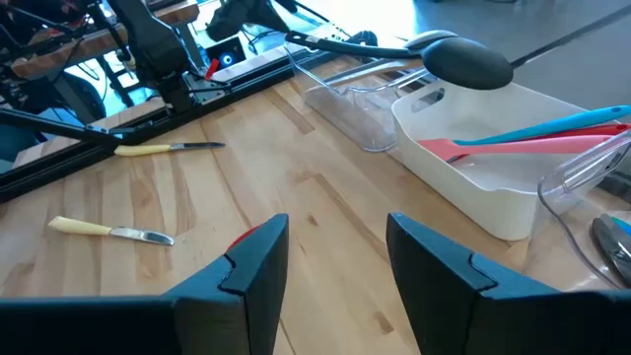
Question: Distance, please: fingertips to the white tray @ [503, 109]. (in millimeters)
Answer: 376 millimeters

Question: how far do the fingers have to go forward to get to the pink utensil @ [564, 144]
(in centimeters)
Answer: 19 centimeters

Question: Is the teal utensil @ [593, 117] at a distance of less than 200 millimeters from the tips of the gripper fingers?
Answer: nope

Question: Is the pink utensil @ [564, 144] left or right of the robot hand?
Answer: right

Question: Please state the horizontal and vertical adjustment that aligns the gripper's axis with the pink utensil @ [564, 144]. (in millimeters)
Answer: 223 millimeters right, 22 millimeters down

